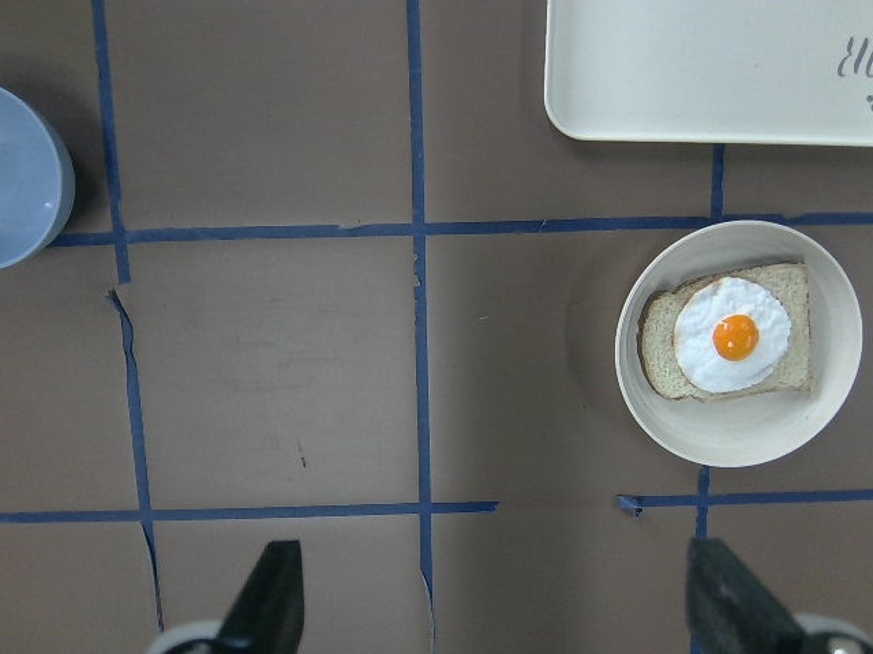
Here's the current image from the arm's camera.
Operator: Which side of the photo is the plate located at (753, 429) on, right or left?
Robot: right
Operator: If this photo were flipped horizontally, which side would the plate located at (753, 429) be on, right or left?
Robot: left
